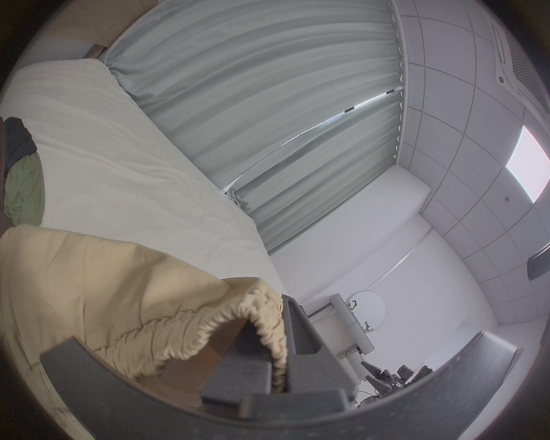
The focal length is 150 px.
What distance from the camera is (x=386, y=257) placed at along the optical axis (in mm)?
2151

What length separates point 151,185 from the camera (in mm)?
439

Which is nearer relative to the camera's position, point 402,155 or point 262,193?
point 262,193

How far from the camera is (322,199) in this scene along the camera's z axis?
1916mm

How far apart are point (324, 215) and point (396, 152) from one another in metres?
1.702

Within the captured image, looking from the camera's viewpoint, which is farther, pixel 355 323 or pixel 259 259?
pixel 355 323

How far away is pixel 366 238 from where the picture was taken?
1.890m

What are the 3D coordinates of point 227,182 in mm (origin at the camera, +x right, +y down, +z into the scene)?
(-424, -339, 1277)

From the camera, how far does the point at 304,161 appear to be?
1.387 meters

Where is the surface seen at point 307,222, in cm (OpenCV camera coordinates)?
(47.6, 2.1, 213.1)

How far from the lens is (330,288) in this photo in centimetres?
226.2

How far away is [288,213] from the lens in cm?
183.7

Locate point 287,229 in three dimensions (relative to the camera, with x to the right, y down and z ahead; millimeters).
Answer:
(168, 127, 2048)

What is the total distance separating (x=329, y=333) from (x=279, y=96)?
3102 mm

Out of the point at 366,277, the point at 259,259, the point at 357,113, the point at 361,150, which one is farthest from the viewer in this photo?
the point at 366,277

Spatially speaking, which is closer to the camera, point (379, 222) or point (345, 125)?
point (345, 125)

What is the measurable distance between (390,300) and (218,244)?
270.7 centimetres

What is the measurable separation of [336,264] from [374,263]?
897mm

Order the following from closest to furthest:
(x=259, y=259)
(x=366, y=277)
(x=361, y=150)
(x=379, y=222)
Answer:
1. (x=259, y=259)
2. (x=361, y=150)
3. (x=379, y=222)
4. (x=366, y=277)

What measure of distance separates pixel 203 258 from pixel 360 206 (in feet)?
7.448

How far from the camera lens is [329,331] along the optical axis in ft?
6.572

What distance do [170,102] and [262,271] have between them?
1288 millimetres

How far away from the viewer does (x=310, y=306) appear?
2.241 m
